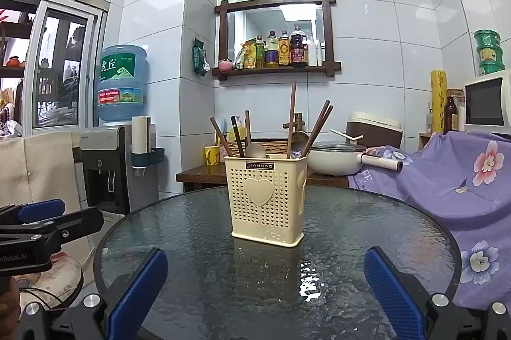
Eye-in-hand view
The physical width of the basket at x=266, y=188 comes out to 138 mm.
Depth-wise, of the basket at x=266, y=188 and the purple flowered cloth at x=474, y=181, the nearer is the basket.
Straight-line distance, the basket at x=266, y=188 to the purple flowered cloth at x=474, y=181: 746 mm.
